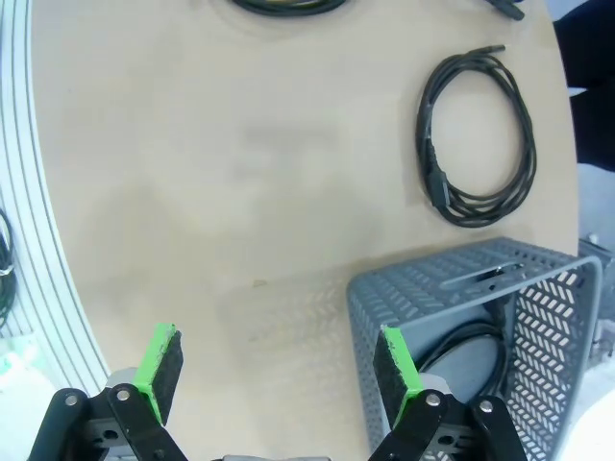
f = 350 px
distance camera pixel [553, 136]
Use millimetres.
around 275 millimetres
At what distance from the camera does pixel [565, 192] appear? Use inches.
around 11.1 inches
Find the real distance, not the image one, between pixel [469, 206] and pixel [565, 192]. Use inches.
around 4.6 inches
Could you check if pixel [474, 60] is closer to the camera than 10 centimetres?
no
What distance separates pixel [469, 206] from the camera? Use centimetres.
around 29.4 centimetres
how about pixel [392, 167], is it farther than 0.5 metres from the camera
no
